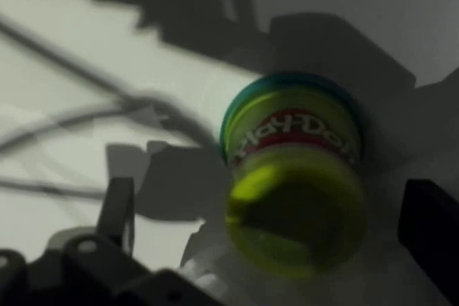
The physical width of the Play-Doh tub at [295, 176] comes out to 3.5 cm.
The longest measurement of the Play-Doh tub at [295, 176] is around 6.9 cm.
